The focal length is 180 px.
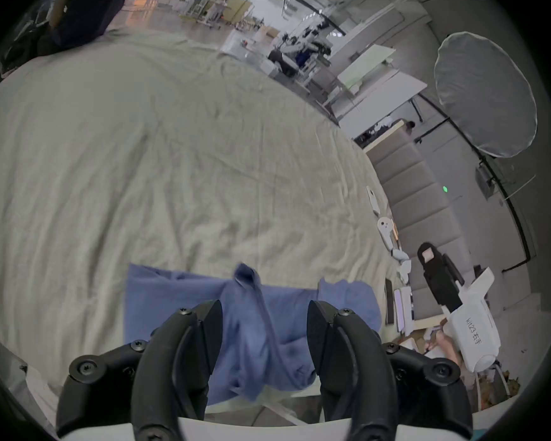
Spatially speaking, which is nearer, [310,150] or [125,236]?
[125,236]

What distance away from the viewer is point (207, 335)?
0.270 ft

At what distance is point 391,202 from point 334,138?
496 millimetres

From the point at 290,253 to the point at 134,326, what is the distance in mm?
258

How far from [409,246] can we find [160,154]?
1.048 m

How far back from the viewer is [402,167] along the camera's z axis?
883mm

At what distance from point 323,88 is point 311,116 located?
4.843 m

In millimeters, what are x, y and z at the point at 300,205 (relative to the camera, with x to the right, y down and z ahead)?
(54, -32, 386)

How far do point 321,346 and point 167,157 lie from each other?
296mm

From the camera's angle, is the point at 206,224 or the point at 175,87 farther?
the point at 175,87

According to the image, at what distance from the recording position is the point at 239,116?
0.396 meters

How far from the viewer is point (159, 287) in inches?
6.38

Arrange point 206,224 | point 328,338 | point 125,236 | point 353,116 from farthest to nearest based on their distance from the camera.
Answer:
point 353,116 → point 206,224 → point 125,236 → point 328,338

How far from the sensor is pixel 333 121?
10.535 ft

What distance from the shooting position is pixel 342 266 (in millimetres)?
401

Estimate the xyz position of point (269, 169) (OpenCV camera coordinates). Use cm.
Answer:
(-1.2, -10.7, 37.1)

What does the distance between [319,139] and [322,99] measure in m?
4.148

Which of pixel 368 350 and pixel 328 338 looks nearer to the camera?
pixel 368 350

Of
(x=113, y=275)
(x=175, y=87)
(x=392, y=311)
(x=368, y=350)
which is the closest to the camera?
(x=368, y=350)

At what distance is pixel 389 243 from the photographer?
2.123ft

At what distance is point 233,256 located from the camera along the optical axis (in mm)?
242

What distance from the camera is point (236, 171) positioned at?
0.311m

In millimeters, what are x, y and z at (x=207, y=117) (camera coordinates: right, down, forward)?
(-142, -221, 324)
